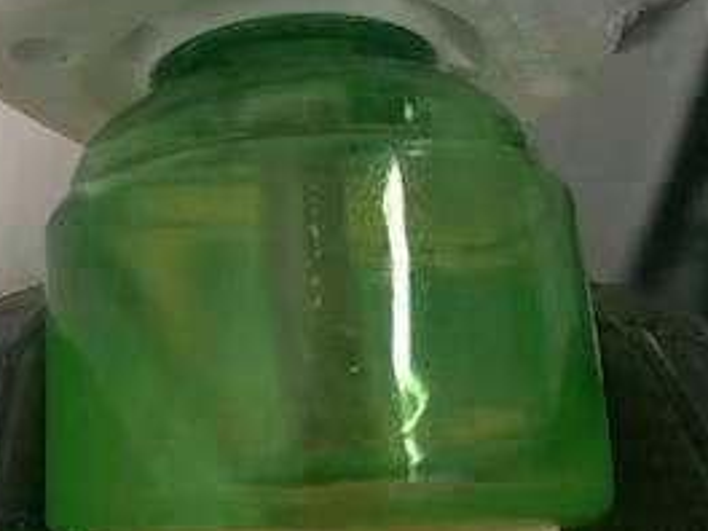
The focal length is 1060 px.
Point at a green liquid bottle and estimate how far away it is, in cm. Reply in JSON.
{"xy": [325, 309], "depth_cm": 6.6}
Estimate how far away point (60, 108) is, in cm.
8.9
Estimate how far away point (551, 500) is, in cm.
6.8
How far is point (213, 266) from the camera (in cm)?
6.7
